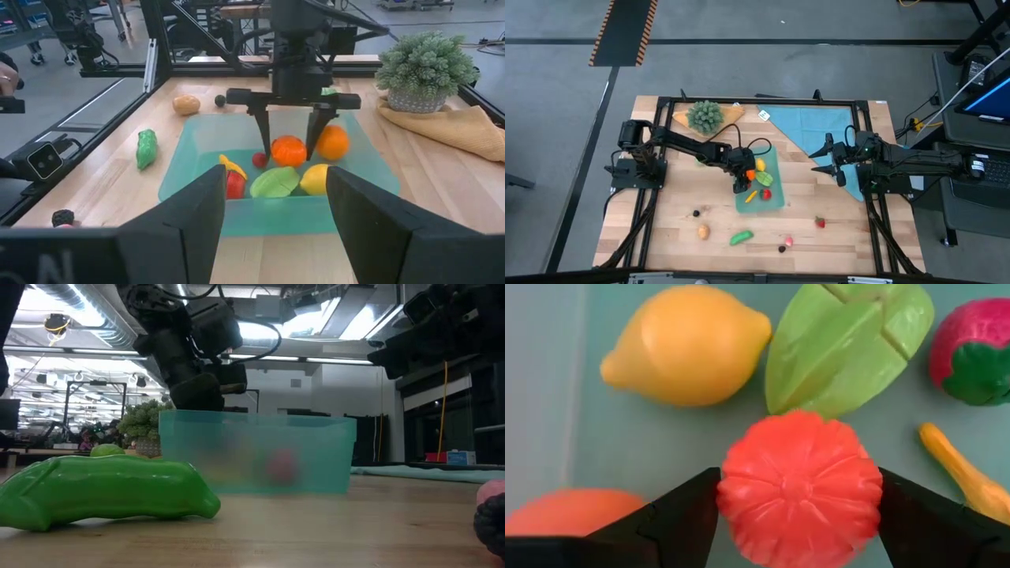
Camera-to-yellow lemon at pixel [685, 345] range? Measure in m.
Answer:
0.094 m.
Tell me if the red-orange ribbed fruit at pixel [797, 494] is beyond 0.042 m from the camera. Answer yes or no.
Answer:
Yes.
quick q: the point at [925, 446] under 0.3 m from the cam? Answer yes or no.
Answer:
Yes.
is the camera less than 0.04 m away from the red-and-green berry at pixel [988, 349]
Answer yes or no.
Answer:
No.
